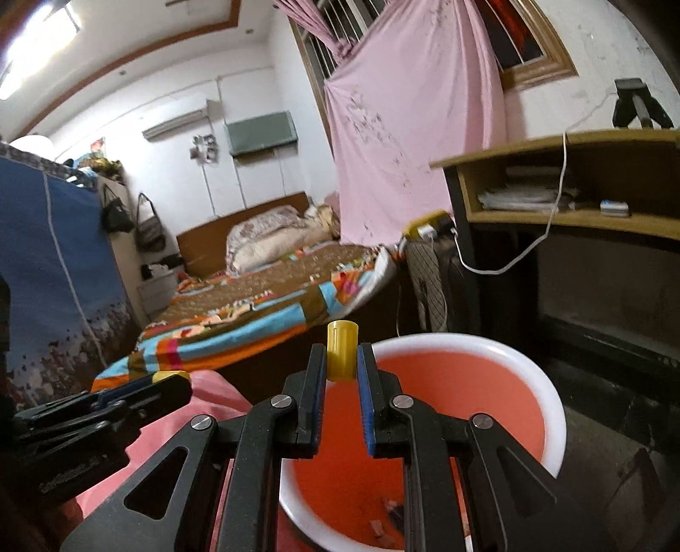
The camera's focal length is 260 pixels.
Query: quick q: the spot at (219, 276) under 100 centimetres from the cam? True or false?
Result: false
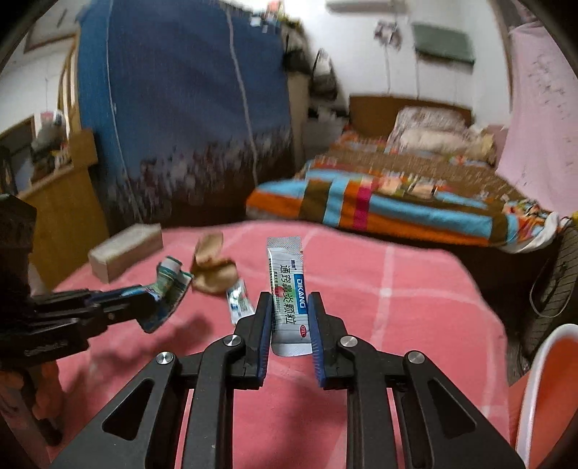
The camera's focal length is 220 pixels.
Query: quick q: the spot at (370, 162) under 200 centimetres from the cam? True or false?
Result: true
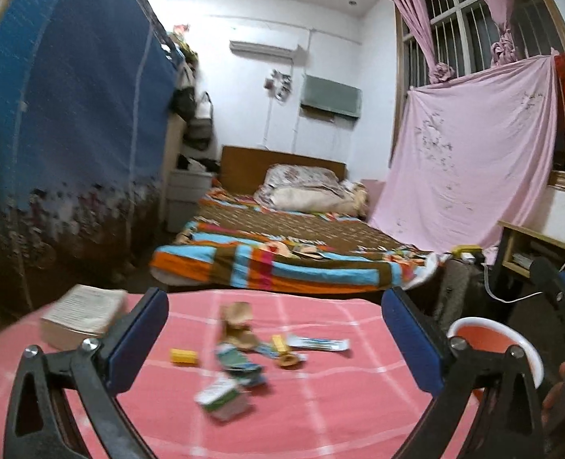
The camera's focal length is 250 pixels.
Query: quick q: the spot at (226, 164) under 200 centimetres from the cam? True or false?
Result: false
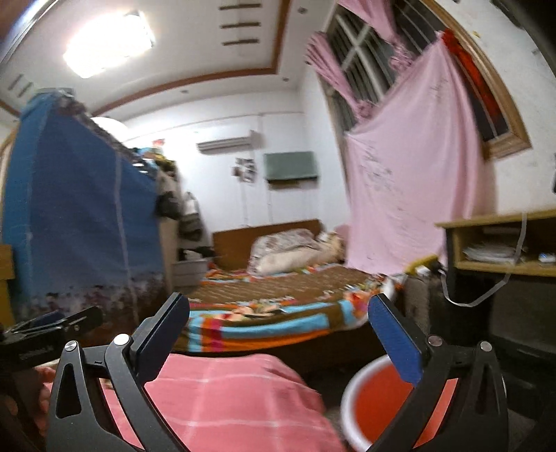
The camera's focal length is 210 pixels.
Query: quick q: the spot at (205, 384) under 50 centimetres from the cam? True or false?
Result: true
